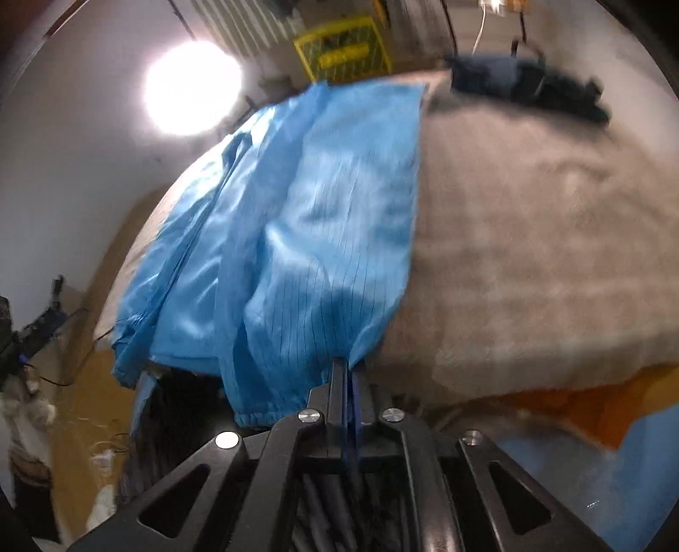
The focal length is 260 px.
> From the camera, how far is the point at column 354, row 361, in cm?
11.7 cm
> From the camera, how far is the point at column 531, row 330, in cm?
12.9 cm
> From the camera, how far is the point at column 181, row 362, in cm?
20.5 cm
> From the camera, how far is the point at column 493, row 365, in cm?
12.9 cm
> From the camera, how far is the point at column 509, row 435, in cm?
10.7 cm
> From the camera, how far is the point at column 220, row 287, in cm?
20.2 cm
